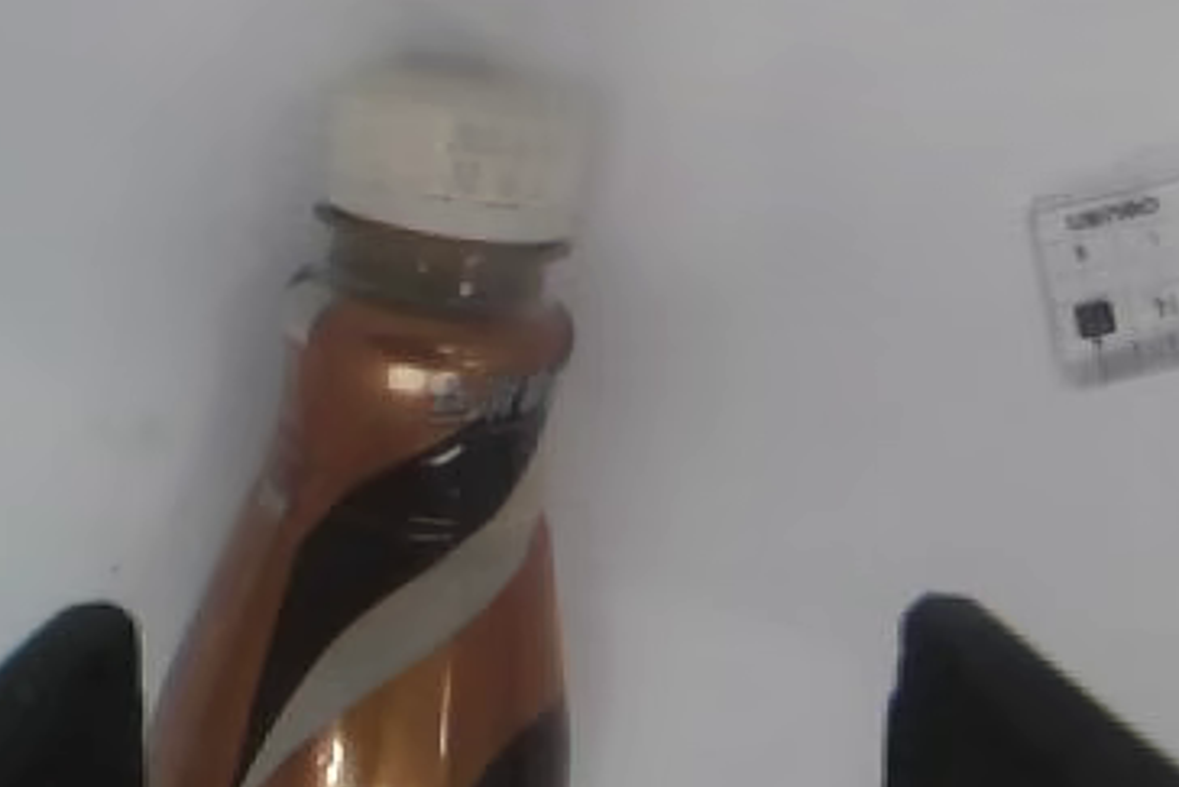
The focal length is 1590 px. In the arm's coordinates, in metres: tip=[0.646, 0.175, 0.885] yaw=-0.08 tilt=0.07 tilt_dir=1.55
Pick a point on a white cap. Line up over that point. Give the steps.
White cap: pixel (445, 147)
Going straight down, the gripper lands at: (514, 368)
Gap right in the image ≈ -0.008 m
Gap up in the image ≈ 0.026 m
Image right, in the arm's axes = (cos(yaw), sin(yaw)) = (cos(-0.08), sin(-0.08)) = (0.997, -0.080)
Image up, in the arm's axes = (-sin(yaw), cos(yaw)) = (0.080, 0.997)
Move = gap right × image right + gap up × image up = -0.008 × (0.997, -0.080) + 0.026 × (0.080, 0.997) = (-0.006, 0.027) m
Target = tip + move = (0.646, 0.175) + (-0.006, 0.027) = (0.640, 0.202) m
Distance to move = √((-0.006)² + 0.027²) = 0.028 m
Lined up before the move (within 0.02 m)? 0.028 ≥ 0.02, so no
